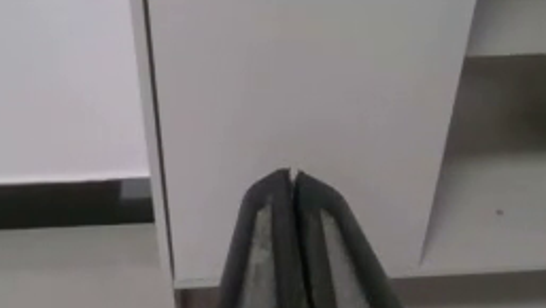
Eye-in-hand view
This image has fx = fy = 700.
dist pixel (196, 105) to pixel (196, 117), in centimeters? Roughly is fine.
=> 1 centimeter
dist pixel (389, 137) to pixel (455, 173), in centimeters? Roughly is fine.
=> 22 centimeters
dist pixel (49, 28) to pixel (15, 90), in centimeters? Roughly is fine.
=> 8 centimeters
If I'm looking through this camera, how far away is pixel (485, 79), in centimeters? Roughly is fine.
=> 78 centimeters
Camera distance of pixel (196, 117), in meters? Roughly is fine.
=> 0.47 meters
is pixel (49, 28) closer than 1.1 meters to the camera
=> yes
